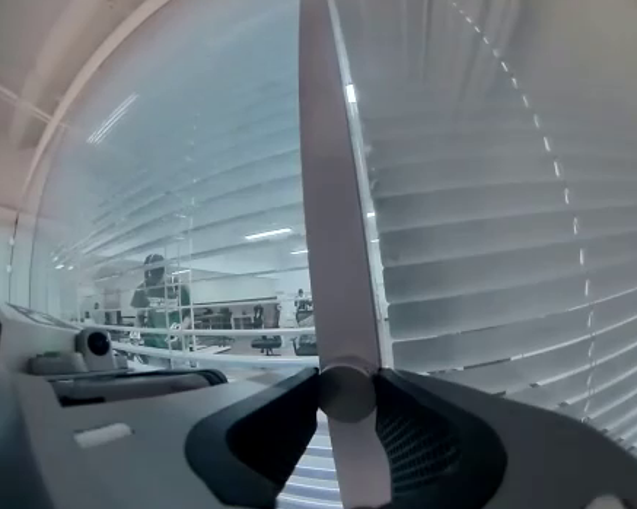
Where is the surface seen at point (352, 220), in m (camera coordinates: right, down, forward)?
(0.018, -0.018, 0.117)

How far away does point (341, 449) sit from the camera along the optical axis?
9.7cm

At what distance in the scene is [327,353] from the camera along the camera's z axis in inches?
4.34

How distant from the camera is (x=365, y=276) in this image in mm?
112

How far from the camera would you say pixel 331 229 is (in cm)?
11.9

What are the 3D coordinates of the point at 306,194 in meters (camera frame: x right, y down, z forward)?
(-0.007, -0.034, 0.124)

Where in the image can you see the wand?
(580, 250)

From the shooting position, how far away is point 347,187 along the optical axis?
120 mm

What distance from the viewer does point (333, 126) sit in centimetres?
12.6

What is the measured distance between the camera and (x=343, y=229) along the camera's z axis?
11.8 cm

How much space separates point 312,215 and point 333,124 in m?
0.060

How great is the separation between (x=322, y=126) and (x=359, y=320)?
11.8 cm

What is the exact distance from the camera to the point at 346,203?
11.9 cm
